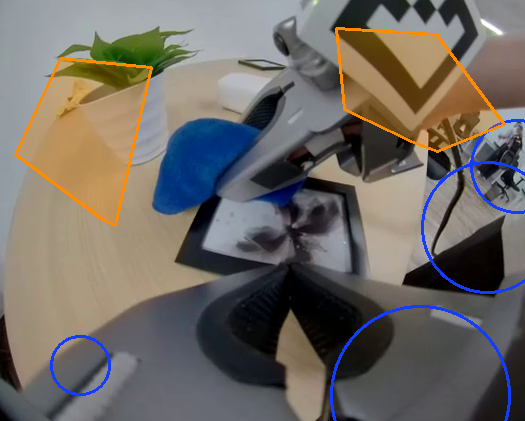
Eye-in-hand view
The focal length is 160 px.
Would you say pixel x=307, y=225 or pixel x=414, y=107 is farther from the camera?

It's pixel x=307, y=225.

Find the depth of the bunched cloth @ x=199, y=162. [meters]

Somewhere near 0.123 m.

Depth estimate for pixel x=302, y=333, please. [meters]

Close to 0.103 m.

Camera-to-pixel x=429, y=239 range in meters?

Estimated at 0.822 m.

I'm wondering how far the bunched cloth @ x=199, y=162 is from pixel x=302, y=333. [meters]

Looks like 0.152 m.

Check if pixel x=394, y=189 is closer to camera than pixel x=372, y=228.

No.

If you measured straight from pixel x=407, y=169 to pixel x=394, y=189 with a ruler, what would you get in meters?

Estimated: 0.082 m.

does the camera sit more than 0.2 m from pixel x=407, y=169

No.

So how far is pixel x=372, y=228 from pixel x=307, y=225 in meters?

The distance is about 0.076 m.

